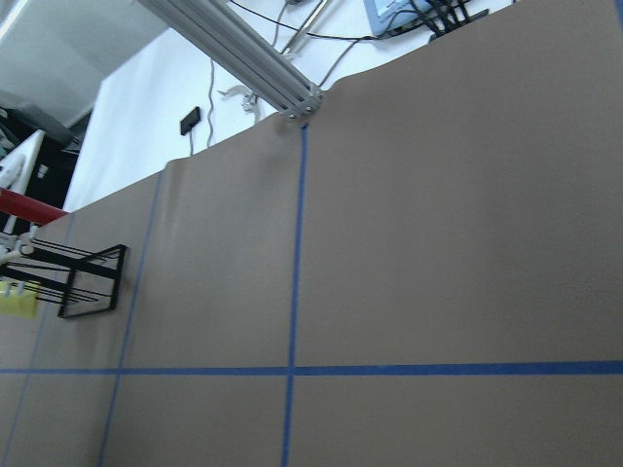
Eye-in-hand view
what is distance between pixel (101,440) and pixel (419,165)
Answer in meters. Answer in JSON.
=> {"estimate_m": 0.715}
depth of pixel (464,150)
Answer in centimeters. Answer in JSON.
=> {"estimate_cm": 49.9}
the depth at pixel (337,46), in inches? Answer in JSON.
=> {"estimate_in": 35.2}
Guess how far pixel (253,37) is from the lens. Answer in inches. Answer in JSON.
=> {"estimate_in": 22.2}
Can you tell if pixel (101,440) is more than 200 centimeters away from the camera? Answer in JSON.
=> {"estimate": false}
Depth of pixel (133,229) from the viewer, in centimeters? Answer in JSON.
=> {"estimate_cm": 100.5}
